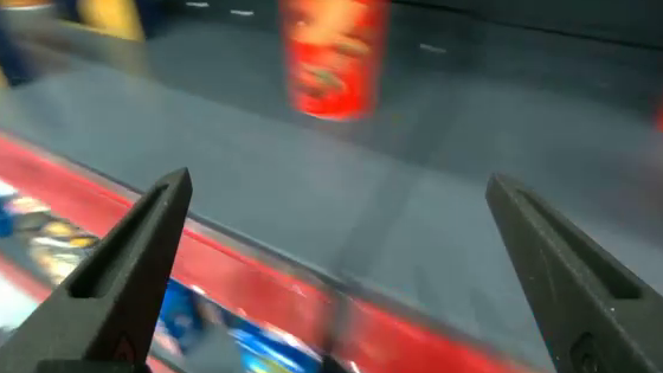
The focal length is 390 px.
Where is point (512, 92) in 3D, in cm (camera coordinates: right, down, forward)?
(16.1, -8.3, 35.3)

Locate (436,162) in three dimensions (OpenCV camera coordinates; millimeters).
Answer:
(75, -17, 283)

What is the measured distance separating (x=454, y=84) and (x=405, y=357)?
25.3cm

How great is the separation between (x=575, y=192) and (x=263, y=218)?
20.7cm

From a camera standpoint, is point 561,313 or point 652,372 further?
point 561,313

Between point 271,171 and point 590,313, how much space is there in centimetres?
22.0

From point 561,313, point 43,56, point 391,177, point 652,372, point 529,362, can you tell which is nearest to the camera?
point 652,372

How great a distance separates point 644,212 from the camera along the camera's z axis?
25.2cm

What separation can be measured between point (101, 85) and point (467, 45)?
0.371 metres

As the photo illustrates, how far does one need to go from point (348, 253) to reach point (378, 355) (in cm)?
5.7

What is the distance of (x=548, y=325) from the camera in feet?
0.305

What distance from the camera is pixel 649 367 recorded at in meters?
0.065

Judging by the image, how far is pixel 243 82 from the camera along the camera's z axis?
0.377 metres

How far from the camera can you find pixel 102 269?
81 mm

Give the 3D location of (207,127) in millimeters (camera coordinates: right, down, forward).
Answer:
(-102, -49, 318)

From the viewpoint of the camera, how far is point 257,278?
22.7 cm

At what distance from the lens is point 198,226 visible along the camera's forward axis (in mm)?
238

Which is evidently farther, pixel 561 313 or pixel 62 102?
pixel 62 102

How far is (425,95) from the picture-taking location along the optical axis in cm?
34.9

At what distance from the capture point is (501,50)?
398 mm

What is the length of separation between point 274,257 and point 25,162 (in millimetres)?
250

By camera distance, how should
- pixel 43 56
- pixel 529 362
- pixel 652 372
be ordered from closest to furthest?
pixel 652 372 < pixel 529 362 < pixel 43 56
